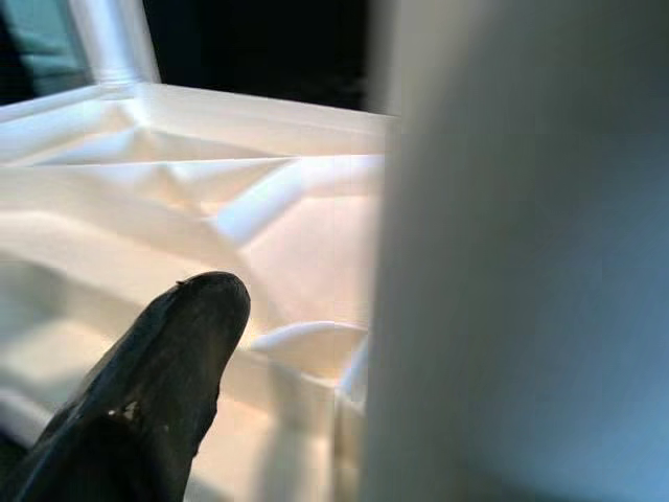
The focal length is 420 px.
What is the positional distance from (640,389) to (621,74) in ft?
0.12

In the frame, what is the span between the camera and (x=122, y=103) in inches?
18.16

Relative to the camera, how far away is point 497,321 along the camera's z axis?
2.39 inches

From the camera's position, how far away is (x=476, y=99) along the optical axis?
69mm

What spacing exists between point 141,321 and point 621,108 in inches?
2.99

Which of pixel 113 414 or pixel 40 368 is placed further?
pixel 40 368

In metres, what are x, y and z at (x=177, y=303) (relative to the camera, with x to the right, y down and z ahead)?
(-0.029, 0.010, 0.076)

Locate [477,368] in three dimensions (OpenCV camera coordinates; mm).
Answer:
(21, 18, 63)

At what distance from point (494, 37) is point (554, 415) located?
64mm

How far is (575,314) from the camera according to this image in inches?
2.04

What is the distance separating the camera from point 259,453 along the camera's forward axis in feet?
0.43

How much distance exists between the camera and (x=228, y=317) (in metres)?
0.09

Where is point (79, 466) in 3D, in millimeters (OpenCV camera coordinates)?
(-33, 28, 54)

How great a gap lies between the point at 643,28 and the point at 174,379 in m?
0.09

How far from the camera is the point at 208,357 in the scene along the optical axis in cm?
7.7

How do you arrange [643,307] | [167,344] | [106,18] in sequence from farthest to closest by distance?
[106,18]
[167,344]
[643,307]

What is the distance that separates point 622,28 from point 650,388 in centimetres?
6.0

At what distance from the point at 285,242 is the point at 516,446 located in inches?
8.49

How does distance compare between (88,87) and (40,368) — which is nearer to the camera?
(40,368)

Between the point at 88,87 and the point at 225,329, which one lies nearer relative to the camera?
the point at 225,329

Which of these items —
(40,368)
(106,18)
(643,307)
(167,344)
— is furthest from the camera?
(106,18)

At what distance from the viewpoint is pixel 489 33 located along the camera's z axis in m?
0.07

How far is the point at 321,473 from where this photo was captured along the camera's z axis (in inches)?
5.02
